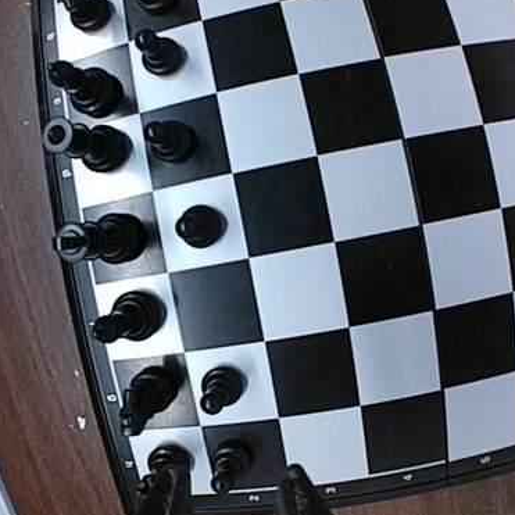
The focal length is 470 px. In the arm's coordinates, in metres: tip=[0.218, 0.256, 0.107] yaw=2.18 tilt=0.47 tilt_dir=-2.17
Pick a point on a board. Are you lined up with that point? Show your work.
Board: pixel (404, 276)
Spot straight below the gripper: (269, 381)
Error right in the image ~ 0.050 m
Error up in the image ~ 0.038 m
Image right, in the arm's axes = (cos(yaw), sin(yaw)) = (cos(2.18), sin(2.18)) = (-0.572, 0.820)
Image up, in the arm's axes = (-sin(yaw), cos(yaw)) = (-0.820, -0.572)
Move = error right * image right + error up * image up = 0.050 * (-0.572, 0.820) + 0.038 * (-0.820, -0.572) = (-0.060, 0.019) m
New position = tip + move = (0.218, 0.256) + (-0.060, 0.019) = (0.158, 0.275) m
Distance to move = sqrt((-0.060)**2 + 0.019**2) = 0.063 m
Lined up (within 0.02 m)? 0.063 >= 0.02, so no
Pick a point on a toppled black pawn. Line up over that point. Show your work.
Toppled black pawn: pixel (160, 52)
Spot straight below the gripper: (269, 381)
Error right in the image ~ -0.036 m
Error up in the image ~ 0.124 m
Image right, in the arm's axes = (cos(yaw), sin(yaw)) = (cos(2.18), sin(2.18)) = (-0.572, 0.820)
Image up, in the arm's axes = (-sin(yaw), cos(yaw)) = (-0.820, -0.572)
Move = error right * image right + error up * image up = -0.036 * (-0.572, 0.820) + 0.124 * (-0.820, -0.572) = (-0.081, -0.100) m
New position = tip + move = (0.218, 0.256) + (-0.081, -0.100) = (0.137, 0.156) m
Distance to move = sqrt((-0.081)**2 + (-0.100)**2) = 0.129 m
Lined up already (within 0.02 m)? 0.129 >= 0.02, so no
